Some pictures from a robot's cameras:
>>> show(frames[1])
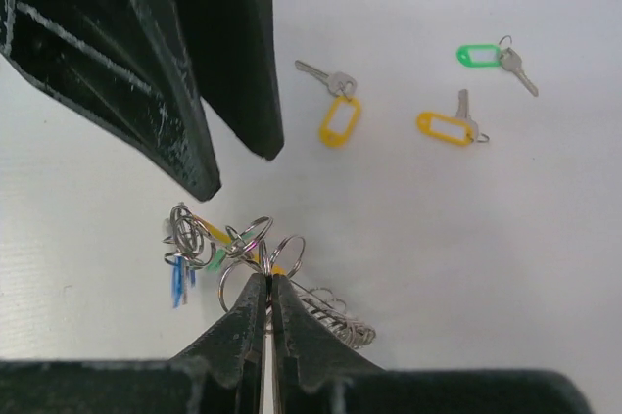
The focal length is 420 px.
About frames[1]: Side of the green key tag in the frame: right.
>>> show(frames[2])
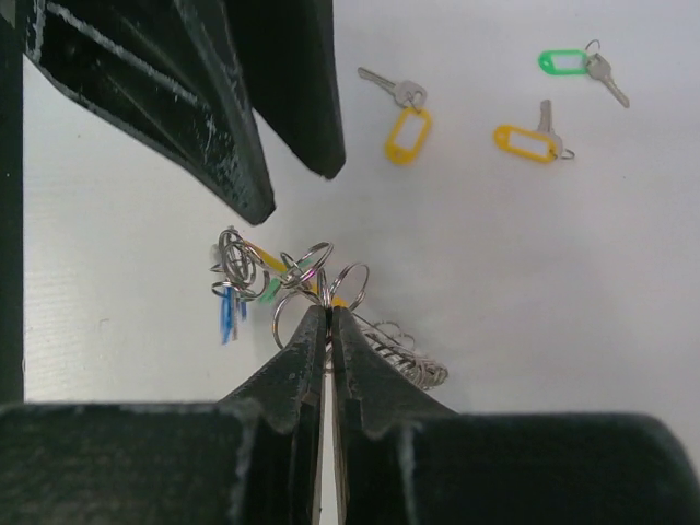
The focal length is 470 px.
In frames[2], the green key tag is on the right.
